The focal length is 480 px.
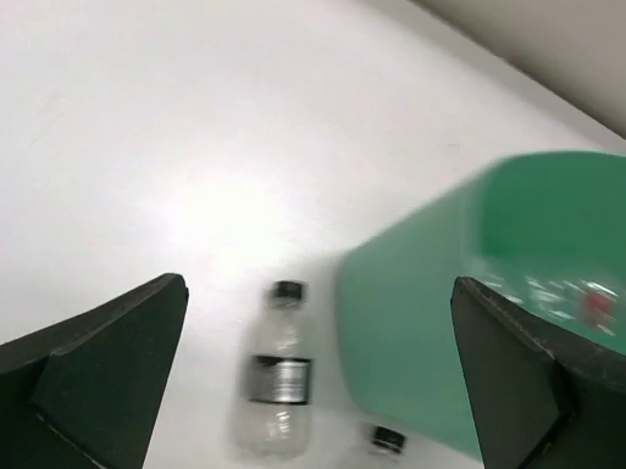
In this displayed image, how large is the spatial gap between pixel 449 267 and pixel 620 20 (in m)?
0.477

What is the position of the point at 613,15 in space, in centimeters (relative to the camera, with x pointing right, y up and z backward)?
(35.8, 26.2, -54.8)

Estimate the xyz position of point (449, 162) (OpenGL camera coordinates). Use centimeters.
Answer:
(16.8, 8.8, -58.0)

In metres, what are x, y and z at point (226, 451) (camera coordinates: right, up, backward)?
(-0.079, -0.200, -0.444)

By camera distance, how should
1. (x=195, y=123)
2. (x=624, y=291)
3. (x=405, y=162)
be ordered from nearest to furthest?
1. (x=624, y=291)
2. (x=195, y=123)
3. (x=405, y=162)

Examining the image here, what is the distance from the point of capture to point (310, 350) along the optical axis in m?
0.484

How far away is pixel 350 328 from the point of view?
1.515 feet

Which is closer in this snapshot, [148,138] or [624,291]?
[624,291]

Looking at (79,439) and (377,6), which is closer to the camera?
(79,439)

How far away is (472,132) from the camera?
0.600 meters

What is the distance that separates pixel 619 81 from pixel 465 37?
22.3cm

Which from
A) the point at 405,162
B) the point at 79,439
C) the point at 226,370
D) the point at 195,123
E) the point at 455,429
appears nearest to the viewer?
the point at 79,439

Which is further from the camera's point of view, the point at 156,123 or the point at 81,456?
the point at 156,123

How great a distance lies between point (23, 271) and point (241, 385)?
21.7 cm

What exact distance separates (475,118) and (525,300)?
0.926 ft

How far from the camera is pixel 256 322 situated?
1.558 feet

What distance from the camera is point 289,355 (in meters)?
0.423

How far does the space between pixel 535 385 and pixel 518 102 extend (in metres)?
0.632

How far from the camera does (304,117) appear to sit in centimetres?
53.2

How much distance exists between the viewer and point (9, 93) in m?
0.447

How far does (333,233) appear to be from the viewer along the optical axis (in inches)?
20.35

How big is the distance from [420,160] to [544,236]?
197 mm

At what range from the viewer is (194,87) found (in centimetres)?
50.1
